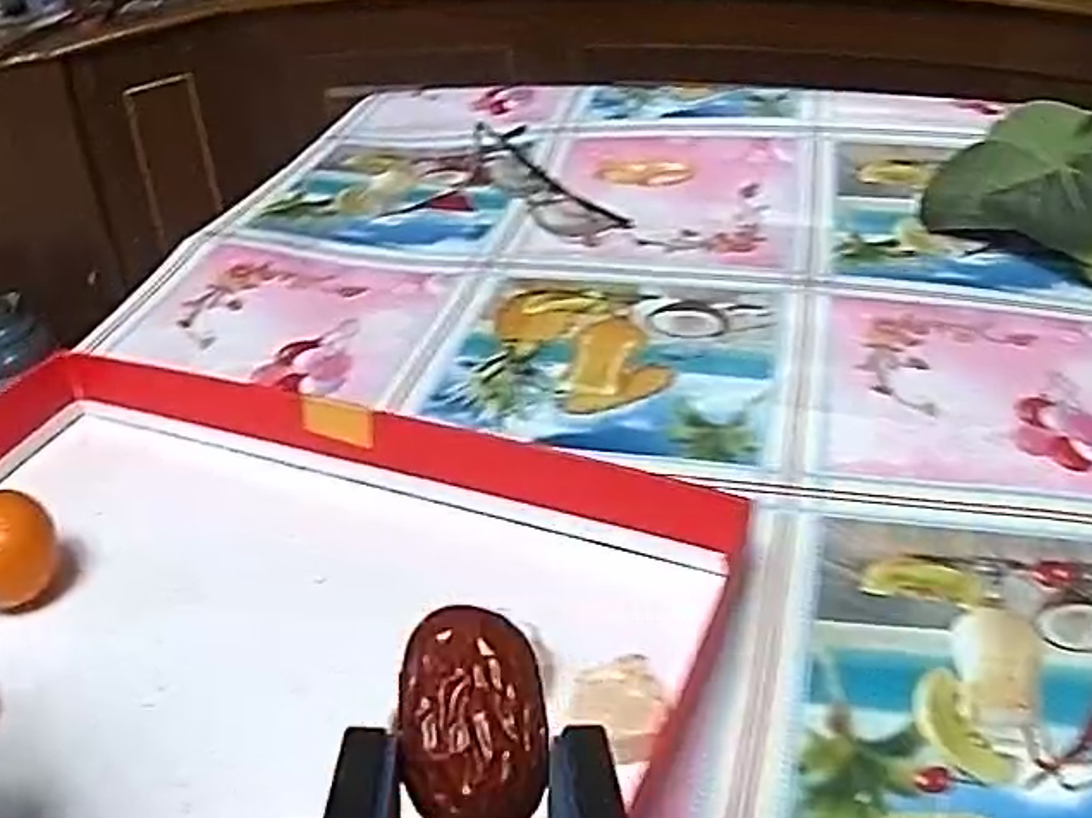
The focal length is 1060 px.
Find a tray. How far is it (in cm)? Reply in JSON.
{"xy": [262, 545], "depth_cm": 30.8}
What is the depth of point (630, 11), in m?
1.155
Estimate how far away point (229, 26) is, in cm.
132.3
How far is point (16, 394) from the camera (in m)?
0.349
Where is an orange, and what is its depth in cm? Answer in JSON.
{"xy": [4, 545], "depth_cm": 27.7}
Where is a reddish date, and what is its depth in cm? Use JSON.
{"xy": [472, 684], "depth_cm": 12.0}
